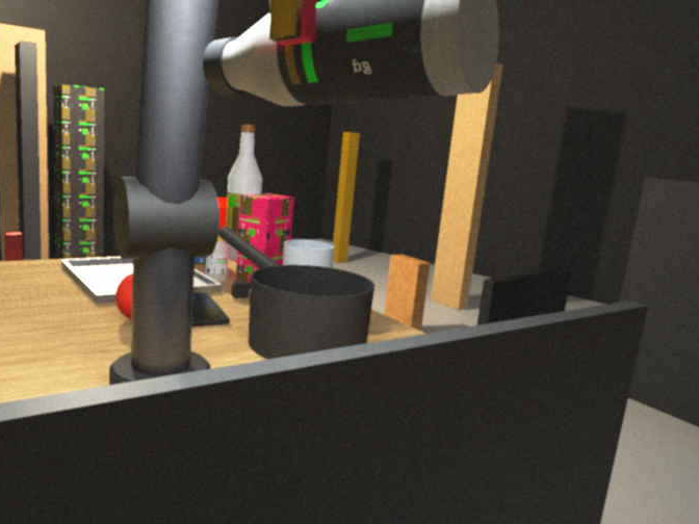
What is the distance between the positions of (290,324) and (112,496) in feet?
1.309

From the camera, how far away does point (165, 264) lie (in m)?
0.538

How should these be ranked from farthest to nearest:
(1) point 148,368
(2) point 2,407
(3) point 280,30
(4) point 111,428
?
(1) point 148,368 → (4) point 111,428 → (2) point 2,407 → (3) point 280,30

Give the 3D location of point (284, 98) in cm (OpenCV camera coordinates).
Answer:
(-3.3, -8.3, 28.6)

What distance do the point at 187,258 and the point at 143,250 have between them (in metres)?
0.046

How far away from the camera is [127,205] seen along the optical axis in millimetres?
505

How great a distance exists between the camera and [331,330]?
2.314ft

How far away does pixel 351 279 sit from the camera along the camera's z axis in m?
0.835

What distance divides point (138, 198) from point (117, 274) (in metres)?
0.583

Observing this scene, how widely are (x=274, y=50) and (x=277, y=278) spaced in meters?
0.581

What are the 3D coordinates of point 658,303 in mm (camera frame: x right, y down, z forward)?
(1223, 163, 2348)

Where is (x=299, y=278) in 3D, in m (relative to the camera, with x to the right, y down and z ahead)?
(-0.077, 0.024, 0.851)

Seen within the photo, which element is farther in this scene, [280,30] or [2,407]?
[2,407]

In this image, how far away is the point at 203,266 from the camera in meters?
1.176

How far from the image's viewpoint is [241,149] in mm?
1243

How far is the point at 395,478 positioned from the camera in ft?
1.486

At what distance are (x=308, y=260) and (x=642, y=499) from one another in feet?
4.535

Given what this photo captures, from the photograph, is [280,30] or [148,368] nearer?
[280,30]

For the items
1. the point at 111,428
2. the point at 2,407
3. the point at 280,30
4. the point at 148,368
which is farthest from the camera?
the point at 148,368

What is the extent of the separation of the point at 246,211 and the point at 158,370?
1.754 ft

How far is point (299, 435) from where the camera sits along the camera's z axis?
1.253 feet

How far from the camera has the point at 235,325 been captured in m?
0.835
